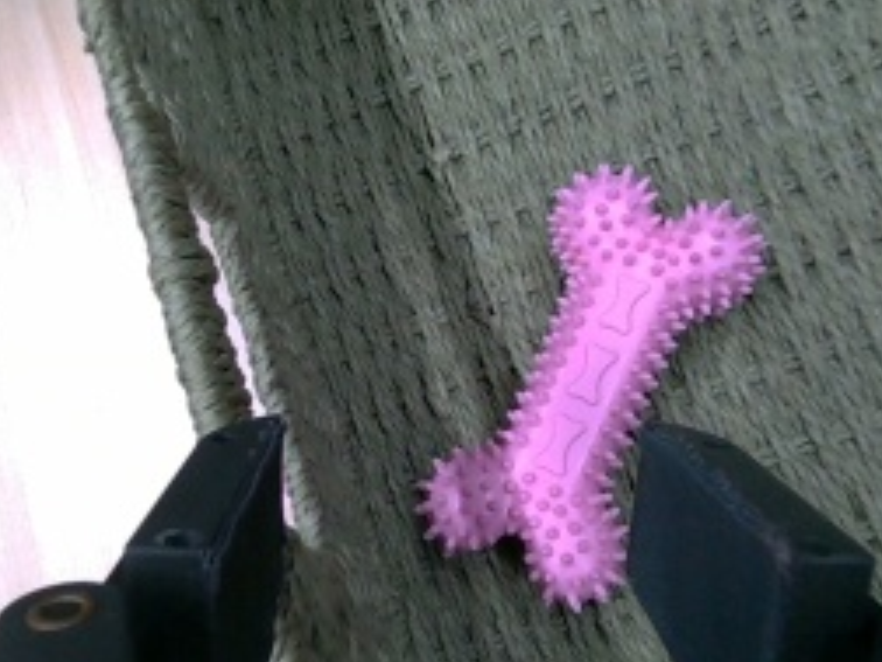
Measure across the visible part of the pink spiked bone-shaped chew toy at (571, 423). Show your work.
Real size ~ 9.5 cm
Edges: (520, 536), (666, 218)
Size in the image = sqrt((666 - 520)**2 + (536 - 218)**2) = 350 px
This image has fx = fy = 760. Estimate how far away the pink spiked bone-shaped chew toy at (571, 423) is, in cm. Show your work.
Depth = focal length * real size / size in the image = 760 * 9.5 / 350 = 20.6 cm
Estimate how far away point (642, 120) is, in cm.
23.8
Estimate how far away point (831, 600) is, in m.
0.069
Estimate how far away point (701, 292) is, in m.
0.202
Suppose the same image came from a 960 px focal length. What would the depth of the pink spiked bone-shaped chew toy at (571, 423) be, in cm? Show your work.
Depth = focal length * real size / size in the image = 960 * 9.5 / 350 = 26.1 cm
